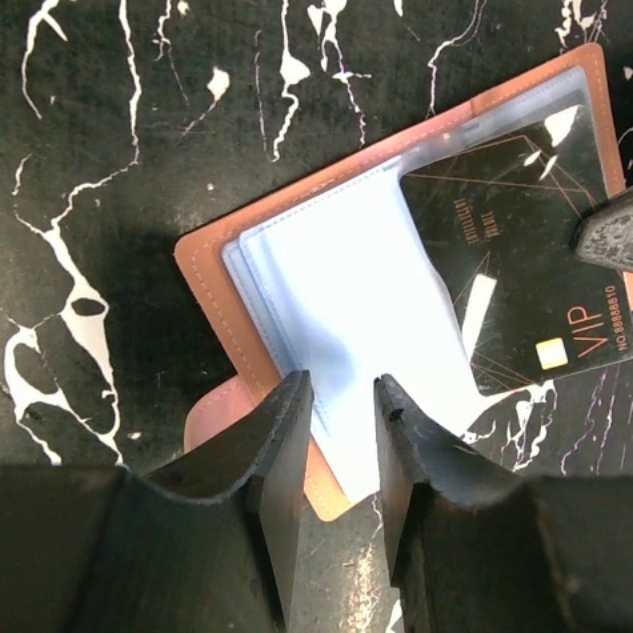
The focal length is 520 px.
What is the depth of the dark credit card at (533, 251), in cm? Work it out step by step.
Real span ≈ 8.0 cm
Edges: (491, 142), (580, 370)
Span in the image = sqrt((580 - 491)^2 + (370 - 142)^2) = 245 px
Distance from the camera = focal length * real span / span in the image = 520 * 8.0 / 245 = 17.0 cm
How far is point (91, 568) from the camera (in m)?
0.03
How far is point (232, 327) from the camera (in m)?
0.15
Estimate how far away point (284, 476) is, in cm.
9.6
